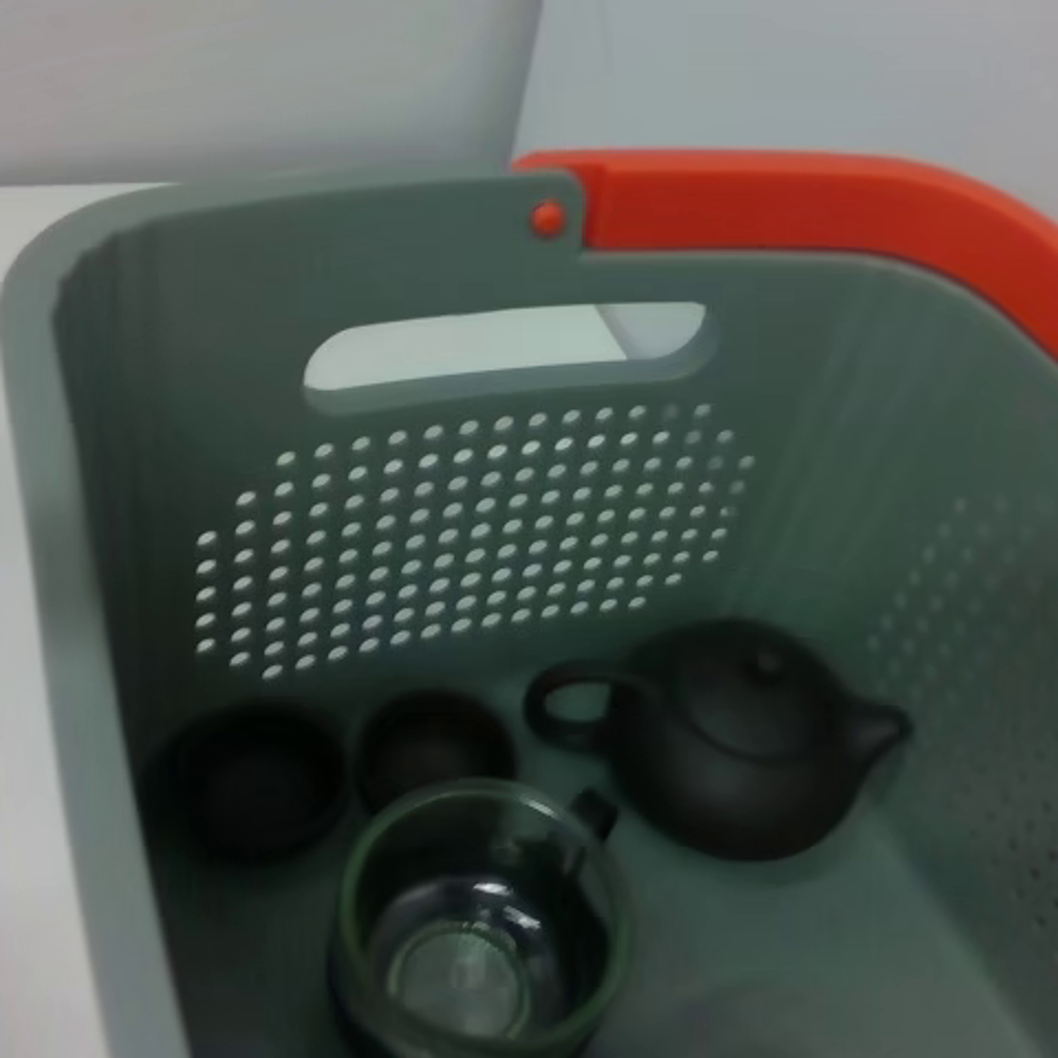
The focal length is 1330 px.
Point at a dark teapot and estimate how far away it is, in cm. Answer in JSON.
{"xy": [739, 748], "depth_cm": 38.6}
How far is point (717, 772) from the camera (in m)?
0.387
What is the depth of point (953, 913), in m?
0.412
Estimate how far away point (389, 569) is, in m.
0.380
